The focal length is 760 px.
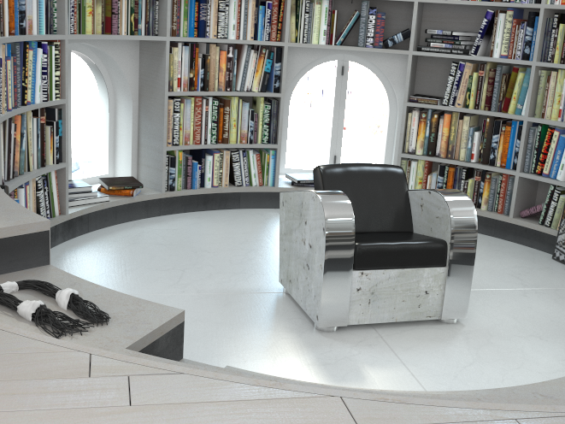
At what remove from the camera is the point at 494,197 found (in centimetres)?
560

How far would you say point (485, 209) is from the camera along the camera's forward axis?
5656mm

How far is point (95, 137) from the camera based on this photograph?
86.3ft

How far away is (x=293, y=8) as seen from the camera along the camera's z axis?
18.5 feet

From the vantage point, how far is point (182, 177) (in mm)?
5617

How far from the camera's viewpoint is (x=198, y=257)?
467 cm

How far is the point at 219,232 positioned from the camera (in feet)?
17.2

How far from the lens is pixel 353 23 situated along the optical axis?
570cm

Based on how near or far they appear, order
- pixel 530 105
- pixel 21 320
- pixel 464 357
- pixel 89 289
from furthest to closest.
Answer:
pixel 530 105
pixel 464 357
pixel 89 289
pixel 21 320

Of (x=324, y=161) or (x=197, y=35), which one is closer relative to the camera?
(x=197, y=35)

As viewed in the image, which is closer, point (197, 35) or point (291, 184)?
point (197, 35)

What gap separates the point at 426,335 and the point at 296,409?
7.51 ft

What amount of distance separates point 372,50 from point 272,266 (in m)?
2.02

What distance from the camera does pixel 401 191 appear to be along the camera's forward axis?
4.17m

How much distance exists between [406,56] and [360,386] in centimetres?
349

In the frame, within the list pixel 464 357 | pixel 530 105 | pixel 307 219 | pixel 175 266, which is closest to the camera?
pixel 464 357

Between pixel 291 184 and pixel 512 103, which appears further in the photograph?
pixel 291 184

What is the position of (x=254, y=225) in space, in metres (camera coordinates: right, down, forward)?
(-0.20, 0.10, 5.46)

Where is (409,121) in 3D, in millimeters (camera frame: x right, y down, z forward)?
(969, -687, 5785)

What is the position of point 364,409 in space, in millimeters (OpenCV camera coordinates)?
(172, 413, 1590)

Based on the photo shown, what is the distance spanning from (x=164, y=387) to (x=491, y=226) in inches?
172

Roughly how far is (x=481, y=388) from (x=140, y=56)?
3.48 metres

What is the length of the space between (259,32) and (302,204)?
2.23 metres
